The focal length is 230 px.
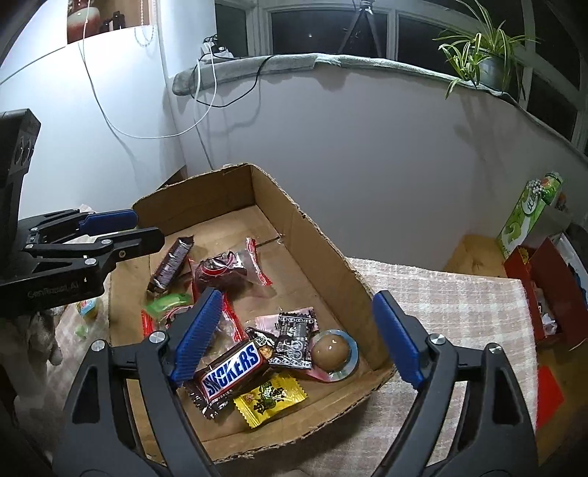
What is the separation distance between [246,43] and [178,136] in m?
0.765

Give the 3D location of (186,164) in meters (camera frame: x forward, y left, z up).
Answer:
(0.706, 0.382, 0.235)

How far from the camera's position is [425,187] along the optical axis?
528 millimetres

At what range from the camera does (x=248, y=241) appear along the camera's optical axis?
0.696 feet

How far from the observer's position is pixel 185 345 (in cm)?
6.9

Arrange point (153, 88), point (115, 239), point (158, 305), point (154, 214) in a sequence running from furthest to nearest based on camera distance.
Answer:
1. point (153, 88)
2. point (154, 214)
3. point (158, 305)
4. point (115, 239)

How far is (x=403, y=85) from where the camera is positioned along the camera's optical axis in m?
0.380

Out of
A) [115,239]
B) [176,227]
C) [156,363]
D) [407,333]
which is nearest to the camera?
[156,363]

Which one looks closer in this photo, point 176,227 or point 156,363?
point 156,363

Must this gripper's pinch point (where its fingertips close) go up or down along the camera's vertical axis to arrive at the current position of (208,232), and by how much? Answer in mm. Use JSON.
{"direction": "up", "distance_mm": 36}

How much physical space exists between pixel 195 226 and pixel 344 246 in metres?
0.562

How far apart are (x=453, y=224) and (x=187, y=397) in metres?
0.734

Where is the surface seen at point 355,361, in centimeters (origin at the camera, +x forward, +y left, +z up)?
(14.0, -4.3, -9.3)

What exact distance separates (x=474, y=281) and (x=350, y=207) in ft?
1.535

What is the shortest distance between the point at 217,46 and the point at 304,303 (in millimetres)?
838

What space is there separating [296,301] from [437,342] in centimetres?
13.9

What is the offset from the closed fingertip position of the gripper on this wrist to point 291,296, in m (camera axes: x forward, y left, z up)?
(0.068, 0.005, -0.021)

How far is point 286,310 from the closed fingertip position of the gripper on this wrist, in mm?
66

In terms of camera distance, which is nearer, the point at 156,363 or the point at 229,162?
the point at 156,363

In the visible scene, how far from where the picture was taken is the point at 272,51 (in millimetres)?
989

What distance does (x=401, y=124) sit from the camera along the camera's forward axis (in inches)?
17.39

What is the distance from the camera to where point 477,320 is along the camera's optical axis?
0.159 m

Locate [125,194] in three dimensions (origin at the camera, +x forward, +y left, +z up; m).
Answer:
(0.482, 0.461, 0.102)

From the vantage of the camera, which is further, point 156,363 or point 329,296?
point 329,296

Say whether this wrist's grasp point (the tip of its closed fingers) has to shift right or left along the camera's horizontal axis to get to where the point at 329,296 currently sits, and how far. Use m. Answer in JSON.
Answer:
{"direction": "right", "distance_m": 0.027}

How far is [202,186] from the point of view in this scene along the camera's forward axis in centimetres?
25.1

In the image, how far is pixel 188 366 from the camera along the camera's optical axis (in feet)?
0.219
